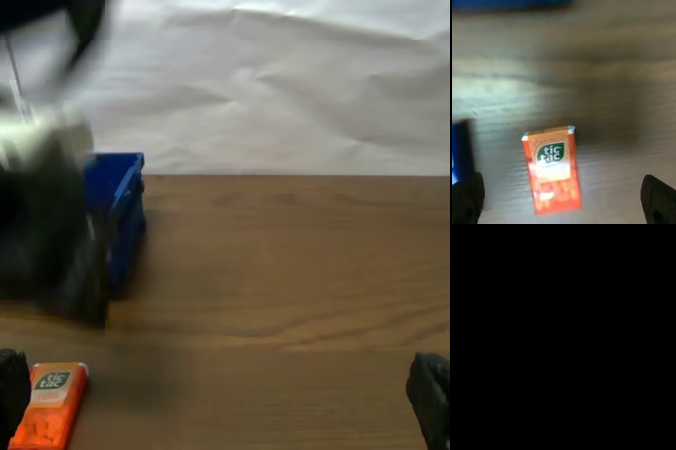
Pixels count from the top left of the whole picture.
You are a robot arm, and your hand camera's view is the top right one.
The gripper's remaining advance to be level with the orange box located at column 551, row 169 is five centimetres.
